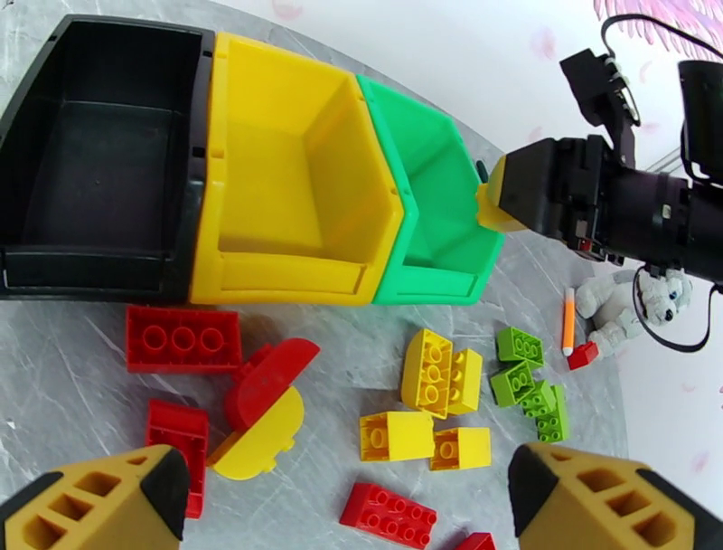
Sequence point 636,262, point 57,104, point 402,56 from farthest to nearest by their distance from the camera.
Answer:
1. point 636,262
2. point 402,56
3. point 57,104

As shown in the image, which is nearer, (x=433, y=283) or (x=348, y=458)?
(x=348, y=458)

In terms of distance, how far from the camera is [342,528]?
0.205 m

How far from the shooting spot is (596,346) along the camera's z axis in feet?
1.534

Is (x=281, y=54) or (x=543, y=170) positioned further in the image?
(x=281, y=54)

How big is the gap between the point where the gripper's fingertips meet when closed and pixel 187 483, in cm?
5.0

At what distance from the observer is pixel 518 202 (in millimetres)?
210

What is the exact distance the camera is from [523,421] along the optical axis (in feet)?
1.153

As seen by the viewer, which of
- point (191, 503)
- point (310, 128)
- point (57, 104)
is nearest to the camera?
point (191, 503)

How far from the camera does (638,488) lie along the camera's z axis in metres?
0.052

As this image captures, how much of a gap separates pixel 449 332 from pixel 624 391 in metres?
0.541

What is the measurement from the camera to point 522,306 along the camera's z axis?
1.419ft

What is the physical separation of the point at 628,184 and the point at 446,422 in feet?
0.741

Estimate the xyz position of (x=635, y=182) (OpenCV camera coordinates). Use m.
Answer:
(0.169, -0.061, 0.168)

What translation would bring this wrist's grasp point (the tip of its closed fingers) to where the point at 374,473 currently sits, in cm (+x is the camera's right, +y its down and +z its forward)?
(1.3, 8.1, 14.5)

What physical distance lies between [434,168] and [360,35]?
23.4cm

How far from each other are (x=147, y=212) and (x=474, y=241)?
260mm

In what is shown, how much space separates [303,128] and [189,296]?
19.7 cm

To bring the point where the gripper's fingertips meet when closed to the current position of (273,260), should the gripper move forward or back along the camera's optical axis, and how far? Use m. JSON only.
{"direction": "forward", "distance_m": 0.114}

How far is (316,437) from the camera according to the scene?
225 millimetres

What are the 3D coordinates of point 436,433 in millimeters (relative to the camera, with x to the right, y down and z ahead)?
(64, 111, 262)

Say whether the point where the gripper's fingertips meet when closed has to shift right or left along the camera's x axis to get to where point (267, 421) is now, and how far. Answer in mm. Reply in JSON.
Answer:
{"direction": "left", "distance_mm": 45}

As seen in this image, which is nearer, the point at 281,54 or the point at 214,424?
the point at 214,424

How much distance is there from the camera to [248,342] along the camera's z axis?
0.741 feet

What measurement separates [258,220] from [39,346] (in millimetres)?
173

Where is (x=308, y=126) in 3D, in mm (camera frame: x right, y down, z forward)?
(-38, -138, 311)

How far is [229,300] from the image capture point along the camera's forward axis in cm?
19.6
